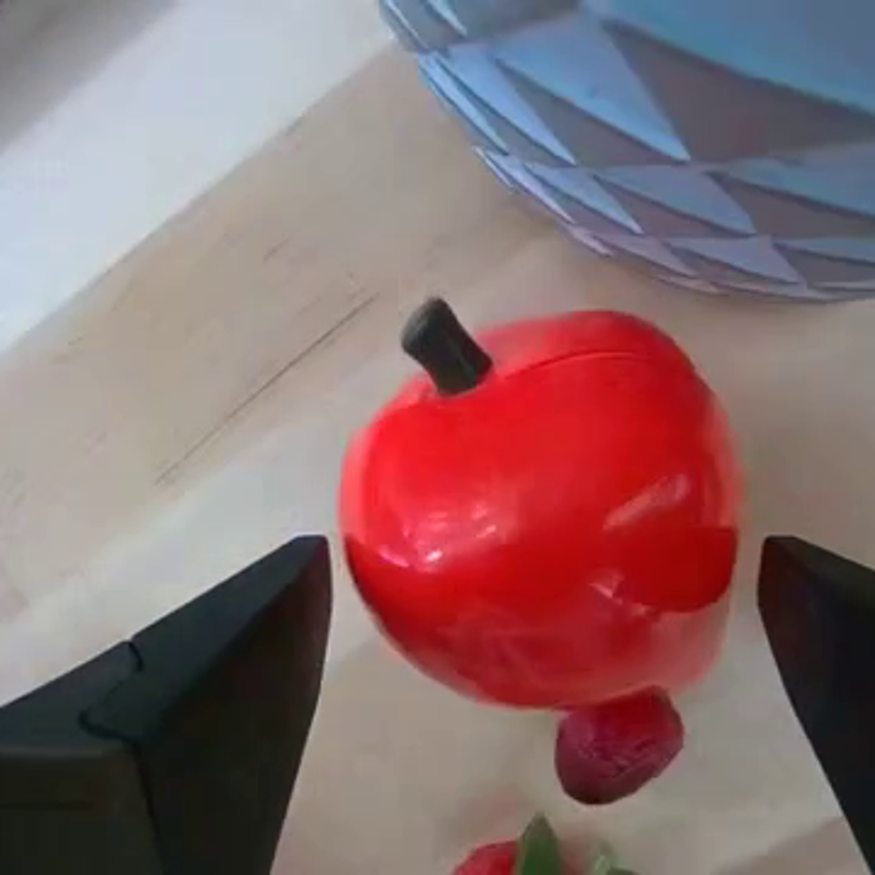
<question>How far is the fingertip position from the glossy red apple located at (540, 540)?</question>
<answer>Approximately 0.025 m.</answer>
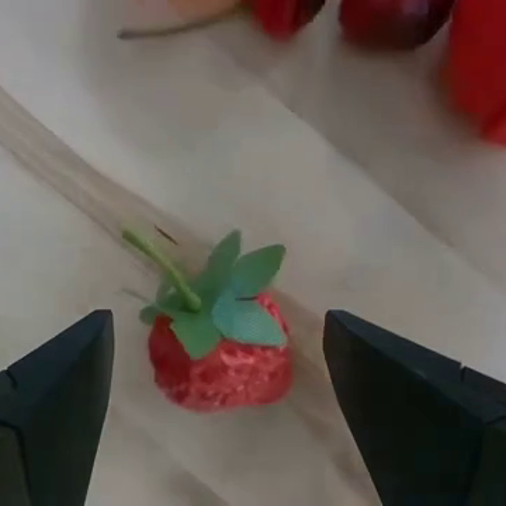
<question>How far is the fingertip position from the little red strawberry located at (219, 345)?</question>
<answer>Approximately 0.018 m.</answer>
